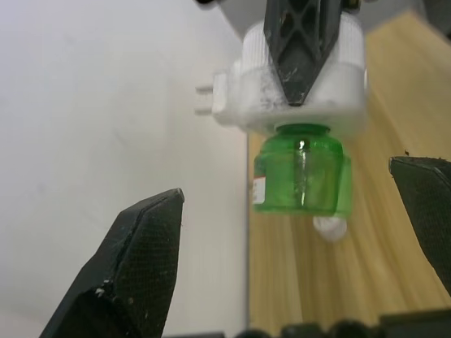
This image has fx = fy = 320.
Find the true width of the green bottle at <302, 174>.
33mm or so.

